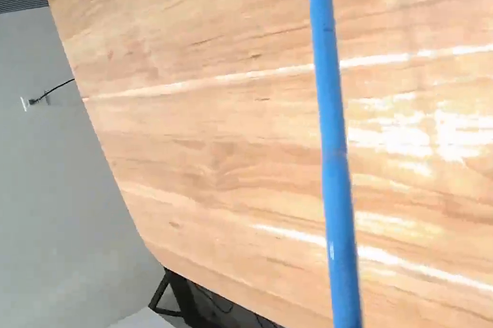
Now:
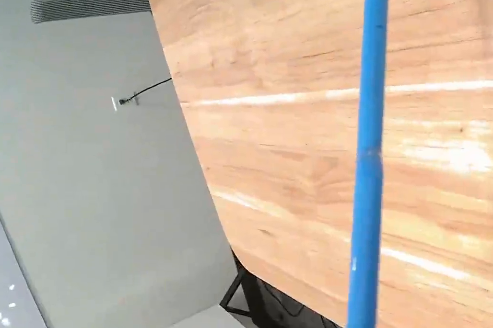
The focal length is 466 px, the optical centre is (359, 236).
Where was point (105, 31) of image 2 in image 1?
[12, 30]
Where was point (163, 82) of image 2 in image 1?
[70, 80]
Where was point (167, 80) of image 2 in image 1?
[72, 77]
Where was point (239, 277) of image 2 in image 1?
[166, 277]
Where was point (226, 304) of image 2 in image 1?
[155, 306]
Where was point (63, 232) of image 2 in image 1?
out of view
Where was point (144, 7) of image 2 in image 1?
[41, 3]
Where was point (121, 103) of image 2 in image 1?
[31, 103]
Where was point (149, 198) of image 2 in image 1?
[66, 201]
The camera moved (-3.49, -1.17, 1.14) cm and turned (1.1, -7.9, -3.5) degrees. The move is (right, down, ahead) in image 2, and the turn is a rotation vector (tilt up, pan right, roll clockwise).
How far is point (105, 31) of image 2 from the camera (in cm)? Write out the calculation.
Match in image 1: (12, 30)
Lens distortion: too large to triangulate
Depth by eye ≈ 217.1 cm
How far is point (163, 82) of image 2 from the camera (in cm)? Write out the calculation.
Match in image 1: (70, 80)
Lens distortion: too large to triangulate
Depth by eye ≈ 241.1 cm
